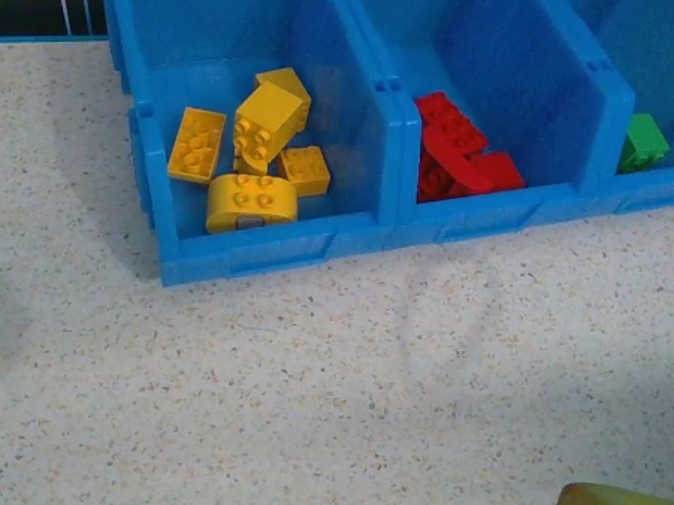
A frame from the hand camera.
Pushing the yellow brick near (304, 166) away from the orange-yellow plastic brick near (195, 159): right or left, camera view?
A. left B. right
B
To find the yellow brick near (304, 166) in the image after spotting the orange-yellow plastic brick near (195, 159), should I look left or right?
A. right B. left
A
